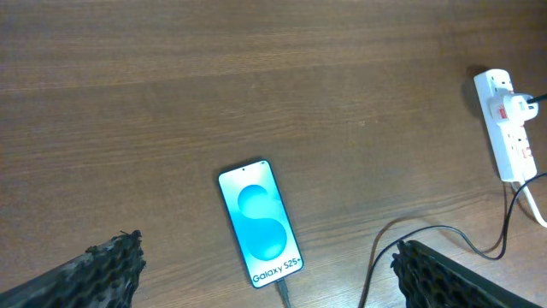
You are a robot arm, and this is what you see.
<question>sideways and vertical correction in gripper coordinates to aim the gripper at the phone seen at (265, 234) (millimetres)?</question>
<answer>Left by 11 mm; down by 186 mm</answer>
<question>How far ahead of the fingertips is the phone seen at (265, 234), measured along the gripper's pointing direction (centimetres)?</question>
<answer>21.4 cm</answer>
